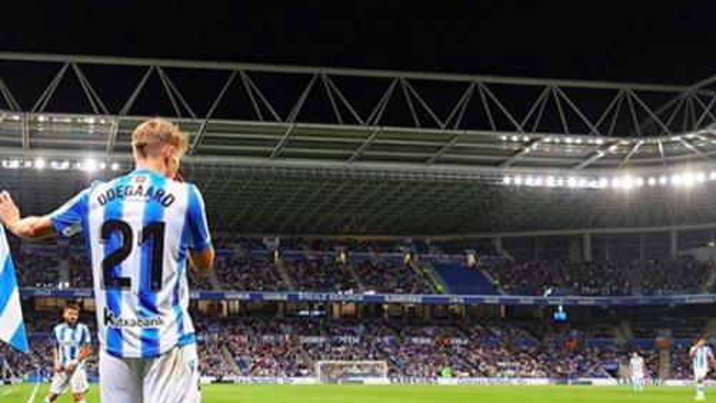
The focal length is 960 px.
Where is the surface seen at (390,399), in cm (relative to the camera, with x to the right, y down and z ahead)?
(110, 664, 3199)

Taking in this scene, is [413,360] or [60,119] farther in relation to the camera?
[413,360]

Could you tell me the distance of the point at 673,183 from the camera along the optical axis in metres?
55.5

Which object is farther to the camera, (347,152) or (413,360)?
(413,360)

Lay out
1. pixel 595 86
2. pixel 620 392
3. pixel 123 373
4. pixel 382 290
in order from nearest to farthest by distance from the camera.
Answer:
pixel 123 373
pixel 620 392
pixel 595 86
pixel 382 290

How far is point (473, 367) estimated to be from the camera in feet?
210

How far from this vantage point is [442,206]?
6441 cm

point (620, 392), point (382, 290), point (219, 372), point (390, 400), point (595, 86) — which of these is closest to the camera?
point (390, 400)

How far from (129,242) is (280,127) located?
40.8 m

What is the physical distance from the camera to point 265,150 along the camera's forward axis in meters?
49.1

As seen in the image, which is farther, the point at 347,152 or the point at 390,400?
the point at 347,152

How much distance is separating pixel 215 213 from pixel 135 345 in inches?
2454

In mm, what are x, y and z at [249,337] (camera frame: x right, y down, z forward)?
(-7375, 9266, 64724)

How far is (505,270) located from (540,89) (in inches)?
823

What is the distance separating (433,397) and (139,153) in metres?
29.3

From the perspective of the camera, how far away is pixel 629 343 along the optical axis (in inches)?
2791

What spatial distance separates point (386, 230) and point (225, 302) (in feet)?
45.3

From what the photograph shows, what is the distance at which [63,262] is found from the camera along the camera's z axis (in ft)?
214

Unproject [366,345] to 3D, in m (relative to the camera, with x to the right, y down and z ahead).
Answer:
(0.59, 9.94, 66.09)

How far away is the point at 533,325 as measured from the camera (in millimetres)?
73613

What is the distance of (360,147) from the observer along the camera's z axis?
161 feet

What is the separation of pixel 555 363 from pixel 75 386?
54027 mm

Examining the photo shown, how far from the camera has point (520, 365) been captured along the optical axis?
64.9 m
